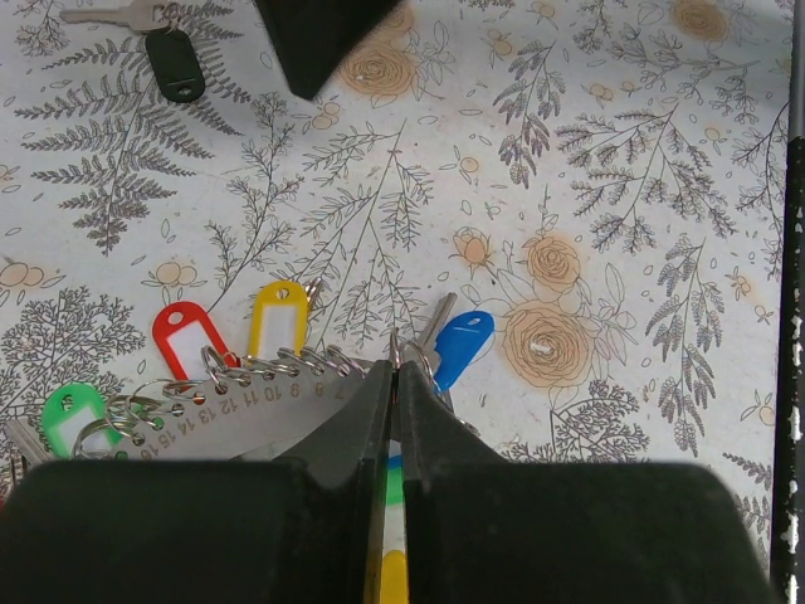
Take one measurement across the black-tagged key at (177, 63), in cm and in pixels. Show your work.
True span ≈ 2.2 cm
Edges: (153, 72), (196, 57)
Span in pixels = √((196 − 153)² + (72 − 57)²) = 46 px
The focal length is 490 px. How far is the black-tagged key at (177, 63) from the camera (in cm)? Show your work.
Depth = focal length × true span ÷ span in pixels = 490 × 2.2 ÷ 46 = 23.4 cm
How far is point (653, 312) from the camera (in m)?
0.226
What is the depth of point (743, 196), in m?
0.260
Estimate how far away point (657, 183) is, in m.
0.256
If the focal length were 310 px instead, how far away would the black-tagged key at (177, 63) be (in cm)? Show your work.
Depth = focal length × true span ÷ span in pixels = 310 × 2.2 ÷ 46 = 14.8 cm
